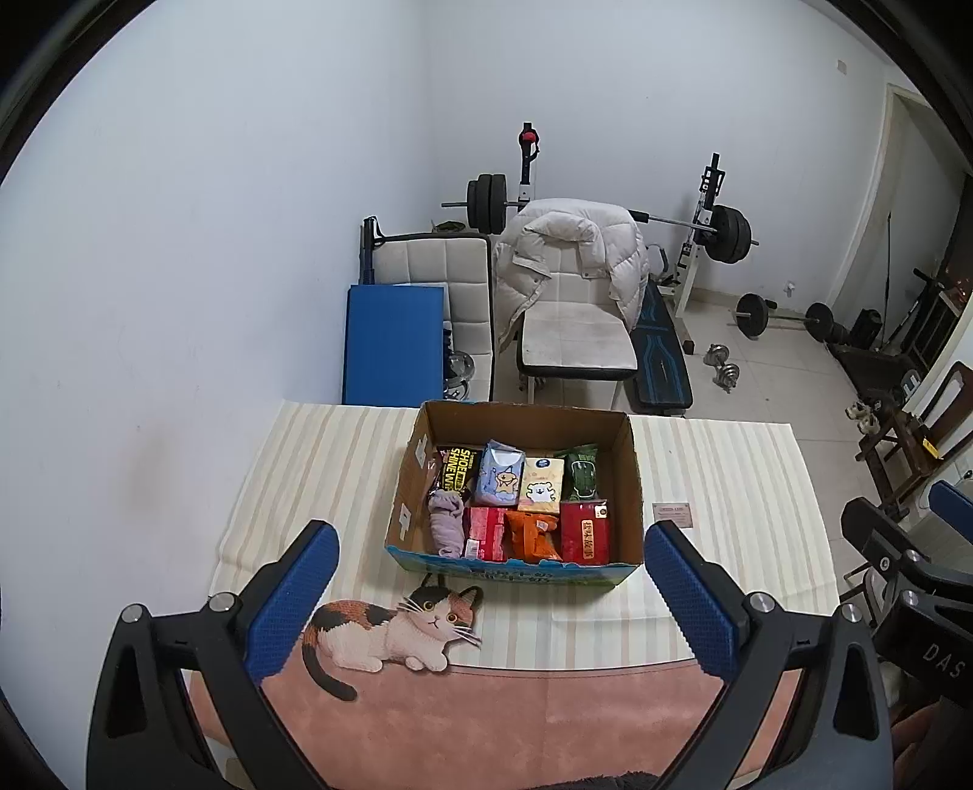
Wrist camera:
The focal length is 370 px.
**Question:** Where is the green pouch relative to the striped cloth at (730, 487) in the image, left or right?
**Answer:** left

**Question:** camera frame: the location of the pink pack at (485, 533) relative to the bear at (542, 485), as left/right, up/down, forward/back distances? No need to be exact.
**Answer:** left by 8 centimetres / down by 6 centimetres / back by 3 centimetres

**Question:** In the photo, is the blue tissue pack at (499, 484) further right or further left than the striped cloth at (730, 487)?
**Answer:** left

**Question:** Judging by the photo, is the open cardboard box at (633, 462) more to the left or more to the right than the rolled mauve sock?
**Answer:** right

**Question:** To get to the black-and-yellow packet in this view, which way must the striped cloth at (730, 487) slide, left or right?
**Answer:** left

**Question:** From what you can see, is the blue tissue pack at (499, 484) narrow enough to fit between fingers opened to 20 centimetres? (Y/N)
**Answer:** Y

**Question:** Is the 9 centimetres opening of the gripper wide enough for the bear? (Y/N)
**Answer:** Y

